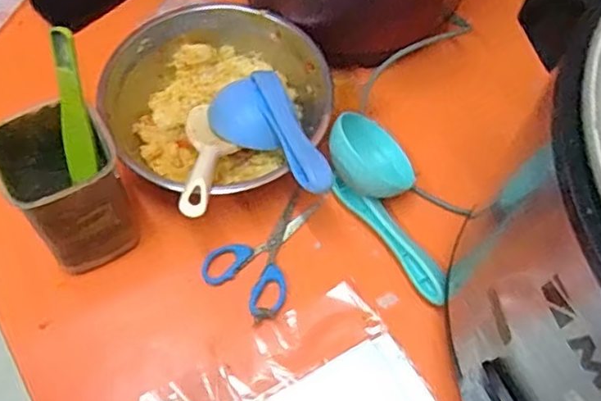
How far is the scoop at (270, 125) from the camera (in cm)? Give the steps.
Edges: (247, 76), (315, 194)
Physical size across the view ≈ 13.5 cm
Size in the image = √((315 − 247)² + (194 − 76)²) = 136 px
Focal length ≈ 620 px
Distance from the camera = focal length × physical size ÷ size in the image = 620 × 13.5 ÷ 136 = 61.5 cm
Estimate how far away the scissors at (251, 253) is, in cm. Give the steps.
Edges: (298, 187), (250, 314)
Physical size across the view ≈ 13.5 cm
Size in the image = √((298 − 250)² + (314 − 187)²) = 136 px
Distance from the camera = focal length × physical size ÷ size in the image = 620 × 13.5 ÷ 136 = 61.5 cm
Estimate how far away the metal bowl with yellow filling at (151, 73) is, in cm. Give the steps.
Edges: (96, 98), (334, 98)
Physical size across the view ≈ 25.3 cm
Size in the image = 334 − 96 = 238 px
Distance from the camera = focal length × physical size ÷ size in the image = 620 × 25.3 ÷ 238 = 65.9 cm
